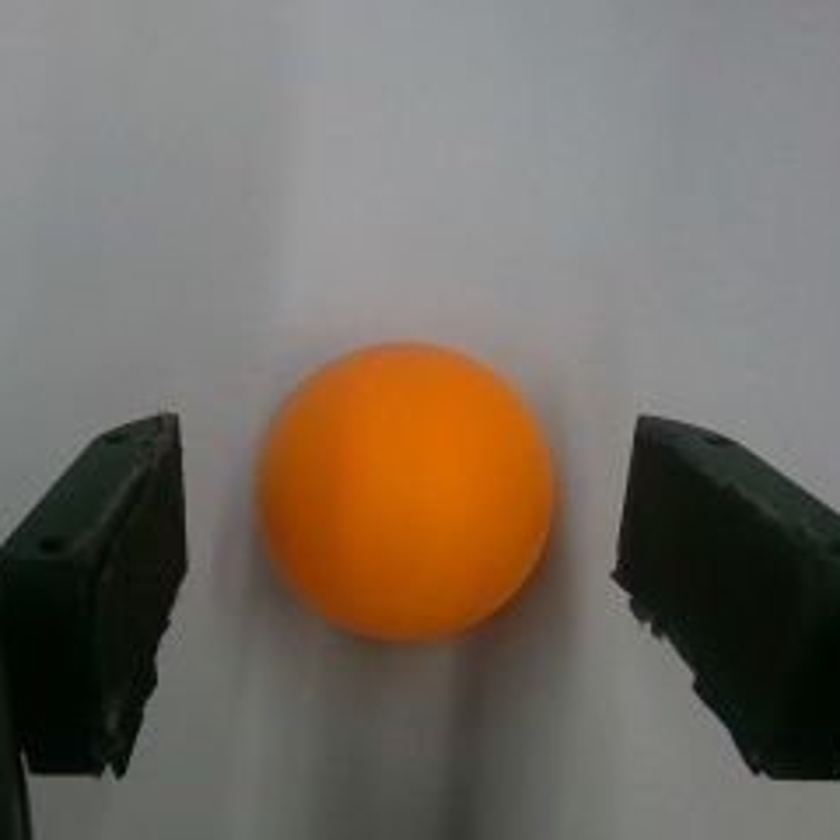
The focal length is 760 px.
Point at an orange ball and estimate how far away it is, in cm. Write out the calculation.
Location: (404, 488)
Opposite edges: (404, 344), (404, 642)
Size in pixels = 642 - 344 = 298 px
Real size: about 3.8 cm
Depth = focal length * real size / size in pixels = 760 * 3.8 / 298 = 9.7 cm
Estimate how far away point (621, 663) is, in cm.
12.1
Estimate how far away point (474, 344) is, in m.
0.13
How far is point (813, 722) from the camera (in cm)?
6.8
